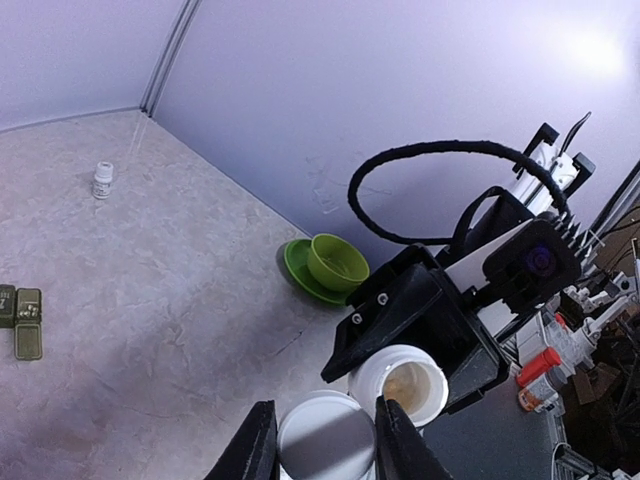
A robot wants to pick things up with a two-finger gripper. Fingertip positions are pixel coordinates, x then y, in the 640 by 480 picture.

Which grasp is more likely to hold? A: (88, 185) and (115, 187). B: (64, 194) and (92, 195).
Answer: A

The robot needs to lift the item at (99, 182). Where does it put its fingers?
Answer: [[87, 181], [115, 187]]

